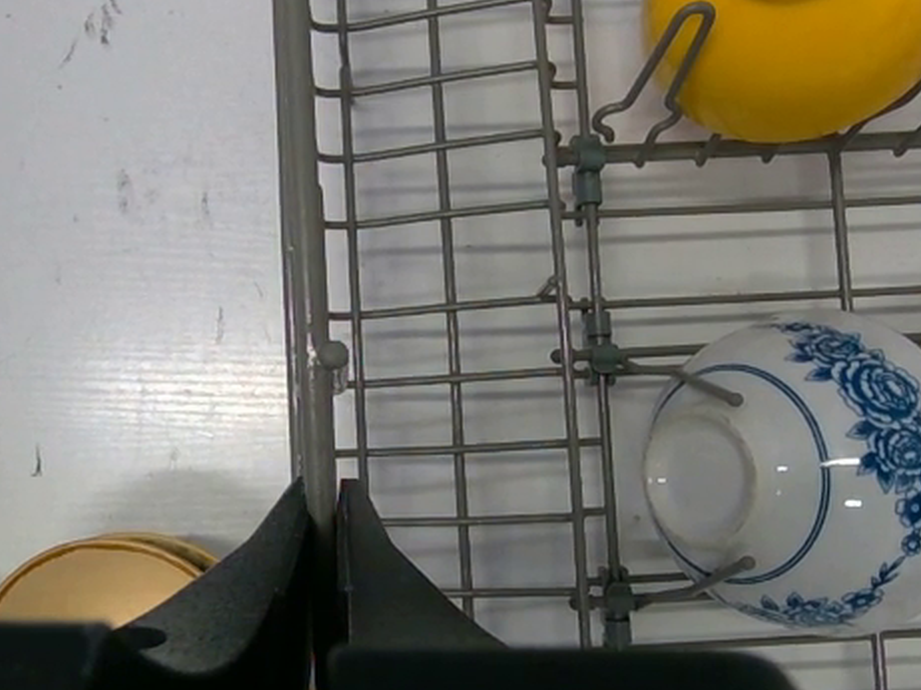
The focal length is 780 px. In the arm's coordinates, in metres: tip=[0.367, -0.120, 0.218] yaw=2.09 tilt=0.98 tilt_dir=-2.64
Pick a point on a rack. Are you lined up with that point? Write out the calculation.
Rack: at (481, 138)
Going straight down, the gripper lands at: (344, 485)
Offset right in the picture ≈ 0.060 m
Offset up in the picture ≈ 0.153 m
Picture right, in the arm's axes = (cos(yaw), sin(yaw)) = (cos(2.09), sin(2.09)) = (-0.496, 0.868)
Picture up, in the arm's axes = (-sin(yaw), cos(yaw)) = (-0.868, -0.496)
Move = offset right * picture right + offset up * picture up = 0.060 * (-0.496, 0.868) + 0.153 * (-0.868, -0.496) = (-0.163, -0.024) m
Goal = tip + move = (0.367, -0.120) + (-0.163, -0.024) = (0.204, -0.144) m
Distance to move = sqrt((-0.163)^2 + (-0.024)^2) = 0.165 m
Lined up (within 0.02 m)? 0.165 >= 0.02, so no
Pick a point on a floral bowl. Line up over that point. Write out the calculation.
Floral bowl: at (840, 477)
Going straight down, the gripper lands at: (344, 485)
Offset right in the picture ≈ 0.151 m
Offset up in the picture ≈ 0.005 m
Picture right, in the arm's axes = (cos(yaw), sin(yaw)) = (cos(2.09), sin(2.09)) = (-0.496, 0.868)
Picture up, in the arm's axes = (-sin(yaw), cos(yaw)) = (-0.868, -0.496)
Move = offset right * picture right + offset up * picture up = 0.151 * (-0.496, 0.868) + 0.005 * (-0.868, -0.496) = (-0.079, 0.129) m
Goal = tip + move = (0.367, -0.120) + (-0.079, 0.129) = (0.288, 0.009) m
Distance to move = sqrt((-0.079)^2 + 0.129^2) = 0.151 m
Lined up before the move (within 0.02 m)? 0.151 >= 0.02, so no
